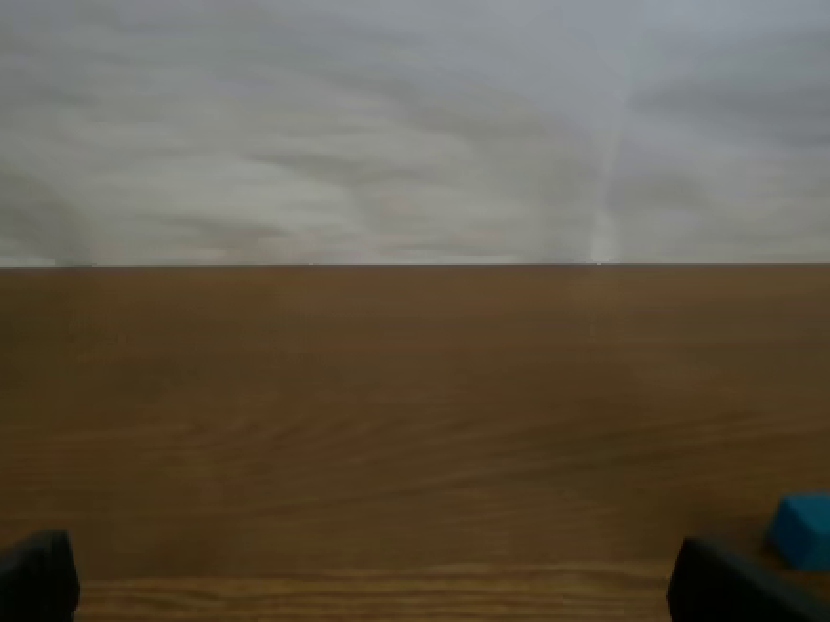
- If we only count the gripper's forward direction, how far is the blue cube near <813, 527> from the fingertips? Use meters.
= 0.175
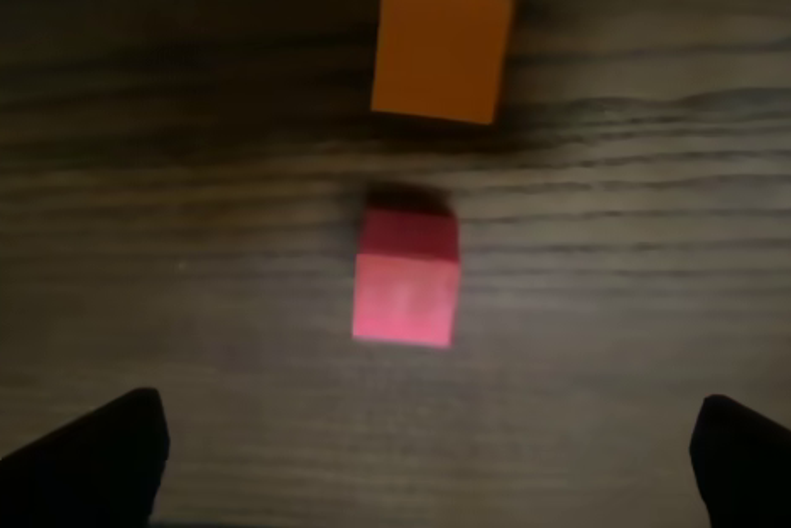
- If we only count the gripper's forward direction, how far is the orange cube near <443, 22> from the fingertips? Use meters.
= 0.046
